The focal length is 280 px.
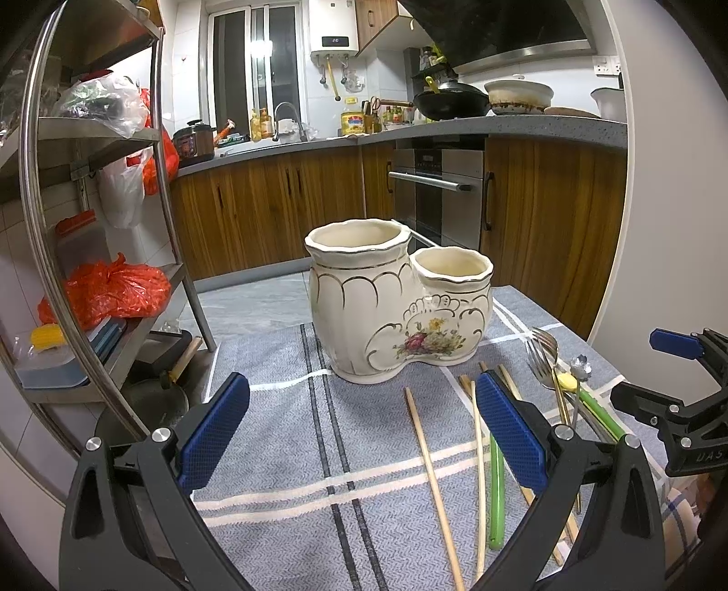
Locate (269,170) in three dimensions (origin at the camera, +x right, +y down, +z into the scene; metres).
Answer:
(-0.503, -0.710, 1.377)

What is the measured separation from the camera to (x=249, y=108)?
1667mm

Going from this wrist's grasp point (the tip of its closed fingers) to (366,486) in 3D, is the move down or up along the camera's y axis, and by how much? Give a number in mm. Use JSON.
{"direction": "down", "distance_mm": 96}

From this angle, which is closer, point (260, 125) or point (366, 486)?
point (366, 486)

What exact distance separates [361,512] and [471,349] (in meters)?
0.18

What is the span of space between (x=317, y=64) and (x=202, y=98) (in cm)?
89.1

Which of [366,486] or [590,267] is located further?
[590,267]

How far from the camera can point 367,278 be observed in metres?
0.20

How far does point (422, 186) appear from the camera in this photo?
3.022 ft

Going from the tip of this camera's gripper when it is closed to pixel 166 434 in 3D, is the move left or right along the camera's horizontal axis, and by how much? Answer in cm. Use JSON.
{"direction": "left", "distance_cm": 5.8}

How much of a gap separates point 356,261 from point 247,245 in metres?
1.53

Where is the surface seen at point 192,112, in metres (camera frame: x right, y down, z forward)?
(-1.156, -1.275, 1.344)

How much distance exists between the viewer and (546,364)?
24.1 centimetres

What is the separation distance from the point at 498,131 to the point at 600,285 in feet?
1.25

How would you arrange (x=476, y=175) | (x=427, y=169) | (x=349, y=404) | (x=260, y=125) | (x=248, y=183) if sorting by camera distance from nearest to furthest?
(x=349, y=404)
(x=476, y=175)
(x=427, y=169)
(x=248, y=183)
(x=260, y=125)

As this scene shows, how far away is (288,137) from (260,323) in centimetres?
132.4

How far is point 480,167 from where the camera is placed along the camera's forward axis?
608 millimetres

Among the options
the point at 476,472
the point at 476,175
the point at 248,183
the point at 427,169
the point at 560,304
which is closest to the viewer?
the point at 476,472

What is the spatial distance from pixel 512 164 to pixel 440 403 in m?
0.55

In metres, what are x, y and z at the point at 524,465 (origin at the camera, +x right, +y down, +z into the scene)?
(0.050, 0.051, 0.063)

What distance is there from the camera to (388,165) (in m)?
1.16

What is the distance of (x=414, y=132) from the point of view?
2.682 ft

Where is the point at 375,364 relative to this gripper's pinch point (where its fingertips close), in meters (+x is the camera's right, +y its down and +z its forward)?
(0.012, 0.021, 0.103)

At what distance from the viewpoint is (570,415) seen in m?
0.18

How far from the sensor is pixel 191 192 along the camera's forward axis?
1282 millimetres

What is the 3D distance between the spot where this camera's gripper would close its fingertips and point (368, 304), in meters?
0.08

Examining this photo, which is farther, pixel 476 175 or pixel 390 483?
pixel 476 175
